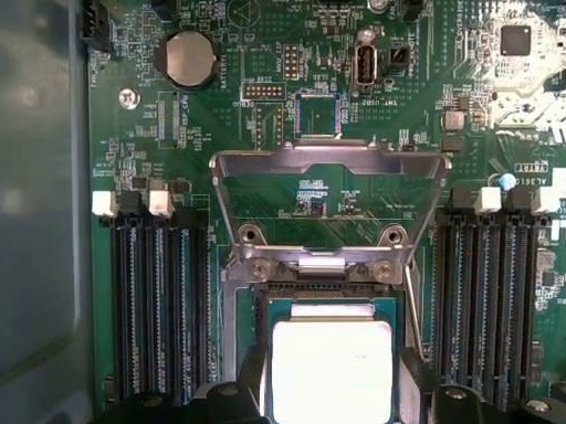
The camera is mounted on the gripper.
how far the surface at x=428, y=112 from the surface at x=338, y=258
Just about 65 millimetres.
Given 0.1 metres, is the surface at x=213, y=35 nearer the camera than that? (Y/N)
N
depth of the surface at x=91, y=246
Roughly 170 millimetres.
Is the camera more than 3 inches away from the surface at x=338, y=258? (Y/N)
Y
